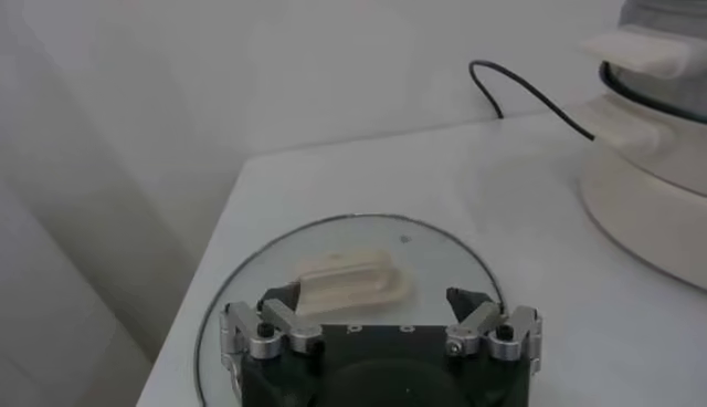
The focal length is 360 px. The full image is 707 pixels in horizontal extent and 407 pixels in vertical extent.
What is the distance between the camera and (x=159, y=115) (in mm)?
593

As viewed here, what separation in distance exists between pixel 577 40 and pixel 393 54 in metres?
0.292

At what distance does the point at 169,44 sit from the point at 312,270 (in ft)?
1.456

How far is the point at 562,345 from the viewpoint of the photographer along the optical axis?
0.929ft

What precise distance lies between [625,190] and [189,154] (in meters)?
0.624

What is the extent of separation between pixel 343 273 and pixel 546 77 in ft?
1.702

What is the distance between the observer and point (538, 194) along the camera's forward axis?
17.52 inches

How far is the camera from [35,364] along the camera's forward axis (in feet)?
1.671

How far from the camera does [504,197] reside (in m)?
0.450

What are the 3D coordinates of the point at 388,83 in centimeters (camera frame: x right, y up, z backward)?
(5.3, 19.7, -58.9)

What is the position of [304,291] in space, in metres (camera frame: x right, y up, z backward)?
(-0.043, -0.073, -0.308)

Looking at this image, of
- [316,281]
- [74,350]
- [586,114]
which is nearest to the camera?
[316,281]

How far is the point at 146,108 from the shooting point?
0.586 metres

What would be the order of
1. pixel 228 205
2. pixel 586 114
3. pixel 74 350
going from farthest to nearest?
pixel 74 350 → pixel 228 205 → pixel 586 114

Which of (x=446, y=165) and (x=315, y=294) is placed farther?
(x=446, y=165)

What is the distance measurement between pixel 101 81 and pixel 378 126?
0.443 metres

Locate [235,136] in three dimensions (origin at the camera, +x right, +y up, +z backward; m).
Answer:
(-0.205, 0.117, -0.622)

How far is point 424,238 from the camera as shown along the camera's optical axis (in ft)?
1.316

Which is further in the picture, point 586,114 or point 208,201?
point 208,201

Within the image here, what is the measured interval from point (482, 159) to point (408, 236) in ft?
0.665

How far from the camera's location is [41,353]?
20.49 inches

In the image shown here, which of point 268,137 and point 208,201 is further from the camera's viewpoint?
point 208,201

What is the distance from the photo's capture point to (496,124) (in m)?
0.619
